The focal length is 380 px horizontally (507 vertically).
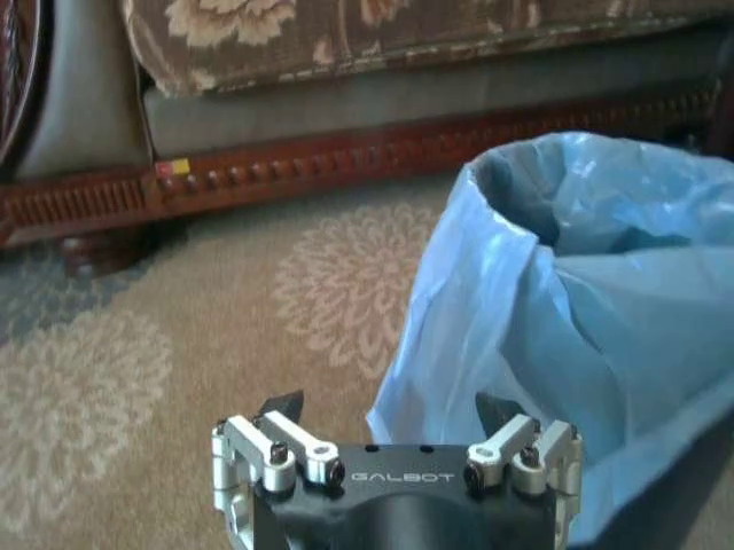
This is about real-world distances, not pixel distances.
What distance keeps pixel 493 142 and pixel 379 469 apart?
2.708 feet

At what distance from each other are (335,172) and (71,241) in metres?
0.511

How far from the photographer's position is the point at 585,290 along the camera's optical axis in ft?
0.700

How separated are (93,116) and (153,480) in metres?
0.470

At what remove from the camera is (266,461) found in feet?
0.412

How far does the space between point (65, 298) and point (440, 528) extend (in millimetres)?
822

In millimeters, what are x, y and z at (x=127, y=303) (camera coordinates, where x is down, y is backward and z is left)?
(33, -672, 442)

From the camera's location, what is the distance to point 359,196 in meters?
0.948

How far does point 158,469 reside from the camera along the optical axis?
1.435 feet

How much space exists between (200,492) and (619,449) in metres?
0.406

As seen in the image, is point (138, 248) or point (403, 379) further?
point (138, 248)

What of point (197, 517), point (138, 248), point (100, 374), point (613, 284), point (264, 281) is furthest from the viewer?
point (138, 248)

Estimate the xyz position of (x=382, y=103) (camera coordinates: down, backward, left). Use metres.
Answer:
(-0.268, -0.762, -0.021)

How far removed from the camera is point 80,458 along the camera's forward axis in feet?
1.477

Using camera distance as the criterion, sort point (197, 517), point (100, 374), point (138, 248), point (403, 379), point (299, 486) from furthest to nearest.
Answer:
point (138, 248) → point (100, 374) → point (197, 517) → point (403, 379) → point (299, 486)

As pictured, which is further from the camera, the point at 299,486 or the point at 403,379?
the point at 403,379

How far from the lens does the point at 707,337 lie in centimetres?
19.6

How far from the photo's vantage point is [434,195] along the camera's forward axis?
3.095 feet

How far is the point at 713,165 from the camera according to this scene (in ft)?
0.982

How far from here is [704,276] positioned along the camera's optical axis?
0.652 feet

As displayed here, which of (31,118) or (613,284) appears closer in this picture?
(613,284)

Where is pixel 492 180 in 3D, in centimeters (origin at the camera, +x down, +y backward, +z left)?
(-6.7, -34.0, -10.9)

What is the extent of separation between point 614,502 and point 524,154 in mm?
231
